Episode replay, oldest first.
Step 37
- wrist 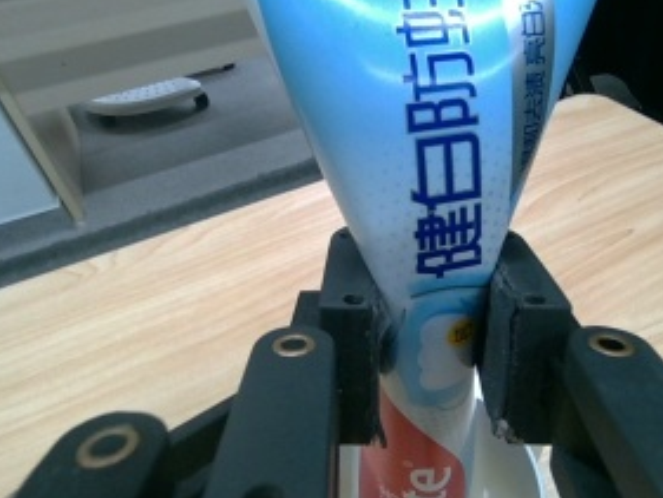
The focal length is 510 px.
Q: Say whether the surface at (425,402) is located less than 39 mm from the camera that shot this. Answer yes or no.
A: no
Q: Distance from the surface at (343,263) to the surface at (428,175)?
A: roughly 24 mm
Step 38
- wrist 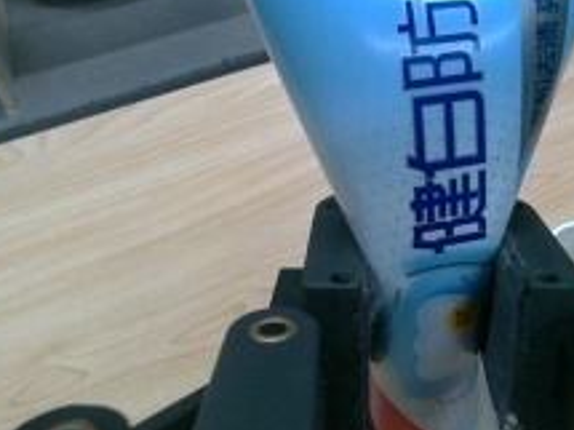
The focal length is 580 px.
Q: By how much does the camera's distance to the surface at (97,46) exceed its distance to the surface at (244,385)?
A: roughly 1635 mm
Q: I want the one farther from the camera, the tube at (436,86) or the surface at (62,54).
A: the surface at (62,54)
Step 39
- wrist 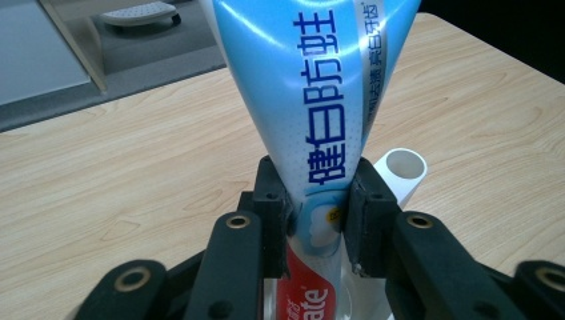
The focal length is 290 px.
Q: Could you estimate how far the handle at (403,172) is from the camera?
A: roughly 158 mm
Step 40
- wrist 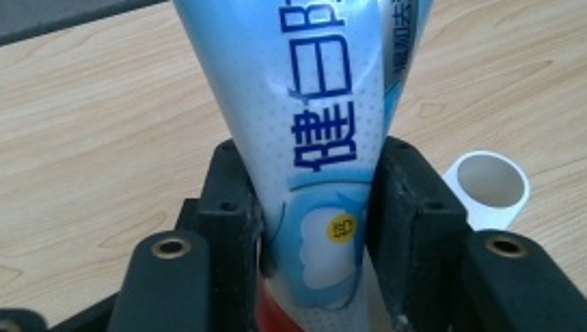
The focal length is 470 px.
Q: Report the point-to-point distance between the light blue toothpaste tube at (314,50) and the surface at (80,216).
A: roughly 211 mm
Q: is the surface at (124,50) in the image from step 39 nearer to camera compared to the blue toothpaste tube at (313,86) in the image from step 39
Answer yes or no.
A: no
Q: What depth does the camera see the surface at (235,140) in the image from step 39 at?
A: roughly 304 mm
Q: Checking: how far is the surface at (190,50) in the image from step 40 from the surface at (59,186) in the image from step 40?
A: roughly 131 mm
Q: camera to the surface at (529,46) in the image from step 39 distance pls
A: roughly 1080 mm
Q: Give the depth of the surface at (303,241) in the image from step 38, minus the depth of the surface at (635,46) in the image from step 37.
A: -1090 mm
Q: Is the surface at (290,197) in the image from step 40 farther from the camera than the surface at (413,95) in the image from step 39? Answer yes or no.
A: no
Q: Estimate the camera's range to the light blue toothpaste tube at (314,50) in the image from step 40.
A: roughly 73 mm
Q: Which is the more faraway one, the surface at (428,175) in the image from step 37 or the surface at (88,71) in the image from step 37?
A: the surface at (88,71) in the image from step 37
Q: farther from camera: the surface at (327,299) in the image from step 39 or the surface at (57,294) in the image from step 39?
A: the surface at (57,294) in the image from step 39
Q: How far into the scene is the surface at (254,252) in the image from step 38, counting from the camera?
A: roughly 302 mm
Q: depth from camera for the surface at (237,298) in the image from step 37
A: roughly 362 mm
